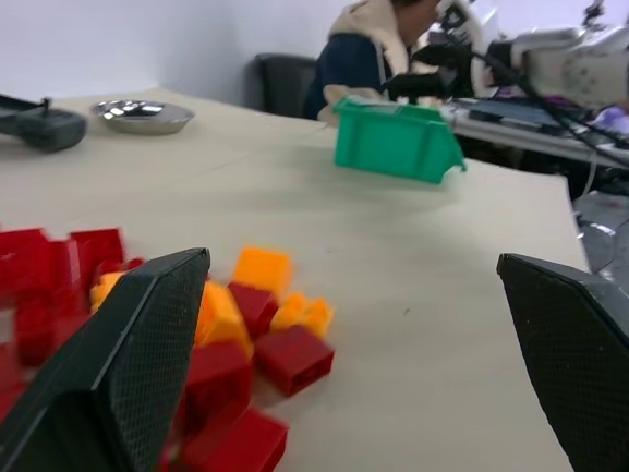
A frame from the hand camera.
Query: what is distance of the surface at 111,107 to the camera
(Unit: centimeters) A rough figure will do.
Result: The camera is 65 centimeters from the surface at 111,107.
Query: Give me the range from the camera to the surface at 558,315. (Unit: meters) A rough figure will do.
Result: About 0.08 meters from the camera.
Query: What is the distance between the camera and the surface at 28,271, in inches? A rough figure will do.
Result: The depth is 9 inches.
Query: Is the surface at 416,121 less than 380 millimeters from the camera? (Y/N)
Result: N
